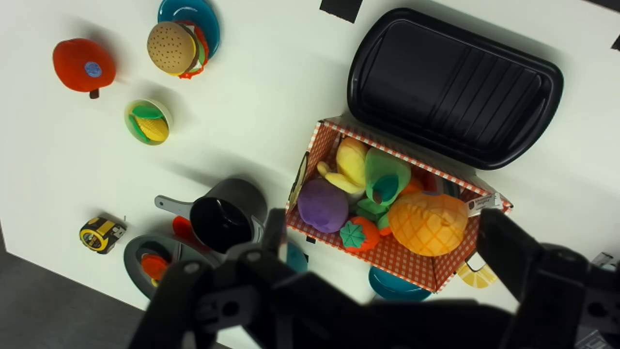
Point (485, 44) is 2.7 cm above the work surface.
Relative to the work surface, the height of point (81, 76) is 6.1 cm.
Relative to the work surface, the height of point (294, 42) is 0.0 cm.
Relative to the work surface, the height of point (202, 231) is 7.5 cm.
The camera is 50.3 cm above the work surface.
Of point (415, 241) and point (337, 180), point (415, 241) is higher.
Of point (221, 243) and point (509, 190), point (221, 243) is higher.
